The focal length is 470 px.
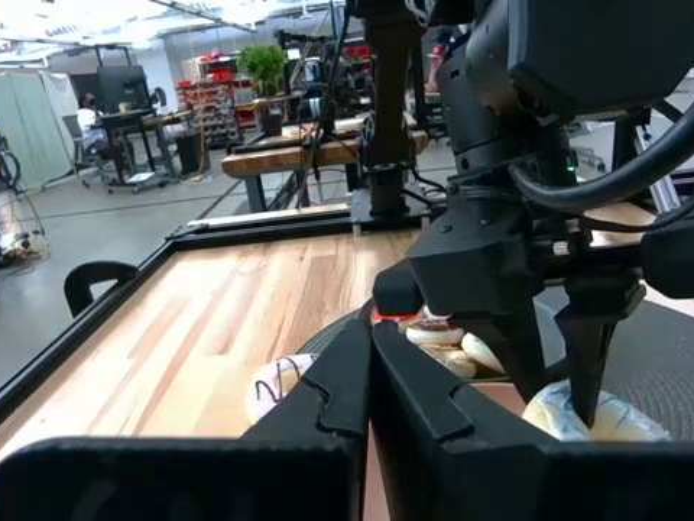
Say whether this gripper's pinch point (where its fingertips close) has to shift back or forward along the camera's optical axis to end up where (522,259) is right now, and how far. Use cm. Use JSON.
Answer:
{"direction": "forward", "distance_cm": 8.7}

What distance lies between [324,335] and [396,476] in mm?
393

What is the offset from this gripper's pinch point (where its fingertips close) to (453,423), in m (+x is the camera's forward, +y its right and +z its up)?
(-0.048, 0.007, -0.001)

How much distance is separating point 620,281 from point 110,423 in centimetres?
38.3

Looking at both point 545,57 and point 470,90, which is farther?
point 470,90

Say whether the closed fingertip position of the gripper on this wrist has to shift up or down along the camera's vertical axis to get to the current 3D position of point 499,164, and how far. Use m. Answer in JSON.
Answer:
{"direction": "up", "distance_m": 0.067}

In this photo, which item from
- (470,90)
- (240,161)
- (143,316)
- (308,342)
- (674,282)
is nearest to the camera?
(674,282)

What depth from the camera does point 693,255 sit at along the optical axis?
0.193m

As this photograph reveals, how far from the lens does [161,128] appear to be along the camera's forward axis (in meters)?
4.648

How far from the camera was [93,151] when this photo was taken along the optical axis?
464.4 cm

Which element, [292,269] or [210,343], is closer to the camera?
[210,343]

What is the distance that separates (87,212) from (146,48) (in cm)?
173.2

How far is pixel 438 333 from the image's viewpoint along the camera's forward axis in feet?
1.265

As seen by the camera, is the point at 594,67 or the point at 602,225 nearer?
the point at 594,67

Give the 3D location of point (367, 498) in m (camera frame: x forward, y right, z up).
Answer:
(0.280, 0.012, -0.143)

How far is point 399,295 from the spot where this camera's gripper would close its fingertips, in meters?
0.185

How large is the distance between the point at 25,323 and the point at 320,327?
287.1cm

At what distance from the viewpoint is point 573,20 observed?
15.6 centimetres

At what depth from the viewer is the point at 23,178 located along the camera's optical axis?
4318 millimetres

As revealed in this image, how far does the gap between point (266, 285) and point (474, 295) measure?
1.387 feet

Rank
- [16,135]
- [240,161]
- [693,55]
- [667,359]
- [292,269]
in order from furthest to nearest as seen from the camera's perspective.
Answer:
[16,135] → [240,161] → [292,269] → [667,359] → [693,55]

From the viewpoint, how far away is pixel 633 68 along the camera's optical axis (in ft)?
0.515

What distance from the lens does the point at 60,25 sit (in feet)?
14.227

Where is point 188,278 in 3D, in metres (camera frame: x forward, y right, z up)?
(0.655, -0.225, -0.026)

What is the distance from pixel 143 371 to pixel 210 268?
252 millimetres

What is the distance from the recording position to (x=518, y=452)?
0.136 ft

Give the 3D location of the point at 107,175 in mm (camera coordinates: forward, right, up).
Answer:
(4805, -2510, 885)
